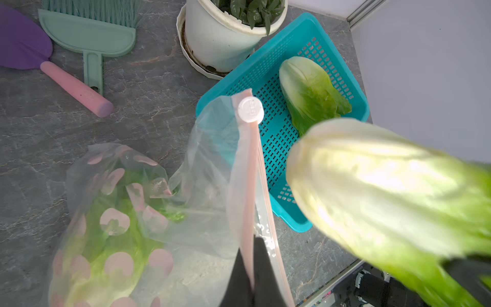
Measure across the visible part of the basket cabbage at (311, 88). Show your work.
True size ≈ 10.0 cm
Opposite edges: (285, 101), (330, 80)
Size in pixels = √((330 - 285)² + (101 - 80)²) = 50 px
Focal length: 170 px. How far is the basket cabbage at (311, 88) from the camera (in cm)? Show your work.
Depth = focal length · true size / size in pixels = 170 · 10.0 / 50 = 34.0 cm
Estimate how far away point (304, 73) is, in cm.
35.7
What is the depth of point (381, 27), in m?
0.590
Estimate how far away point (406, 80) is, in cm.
55.4
